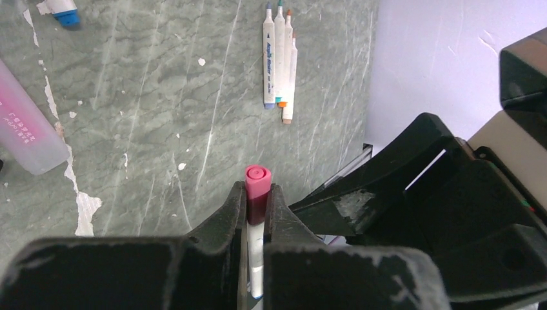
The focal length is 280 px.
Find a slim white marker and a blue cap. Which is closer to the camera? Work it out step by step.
Slim white marker: at (280, 20), depth ≈ 31.2 cm
Blue cap: at (67, 17), depth ≈ 15.7 cm
Compare the depths: 15.7 < 31.2
Answer: blue cap
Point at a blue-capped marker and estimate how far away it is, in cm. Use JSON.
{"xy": [268, 40], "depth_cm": 30.2}
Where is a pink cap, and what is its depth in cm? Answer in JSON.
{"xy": [257, 174], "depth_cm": 12.8}
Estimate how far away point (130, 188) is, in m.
0.22
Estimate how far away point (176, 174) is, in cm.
25.0
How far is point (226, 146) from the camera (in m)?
0.29
